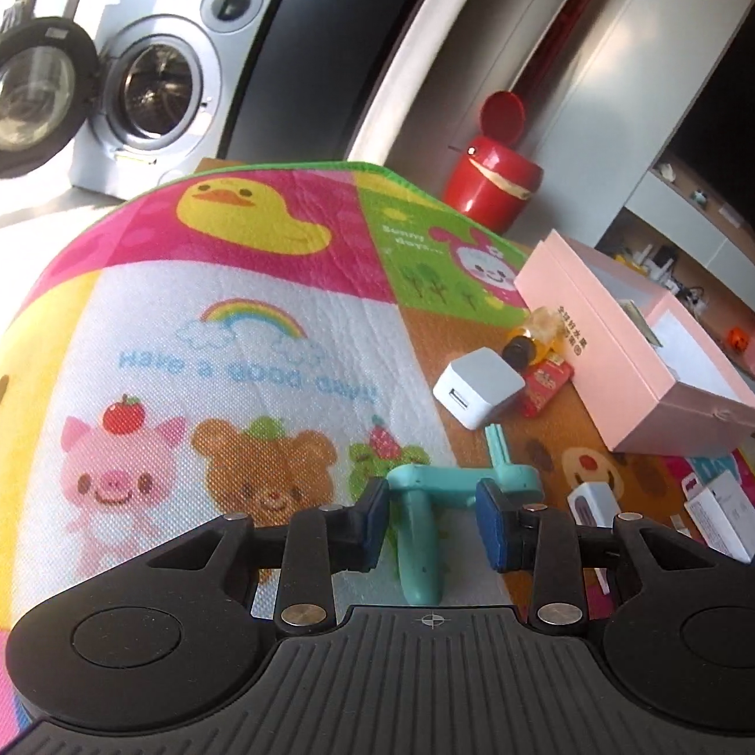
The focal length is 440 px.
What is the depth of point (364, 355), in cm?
23.6
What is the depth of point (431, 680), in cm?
4.8
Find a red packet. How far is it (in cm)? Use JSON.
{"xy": [546, 384], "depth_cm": 28.0}
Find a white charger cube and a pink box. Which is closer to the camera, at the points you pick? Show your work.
White charger cube: pixel (480, 387), depth ≈ 22.5 cm
Pink box: pixel (633, 349), depth ≈ 27.1 cm
Comparison: 22.5 < 27.1
Closer to the camera: white charger cube
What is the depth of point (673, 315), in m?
0.442
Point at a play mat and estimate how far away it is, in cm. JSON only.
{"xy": [227, 349], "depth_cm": 18.6}
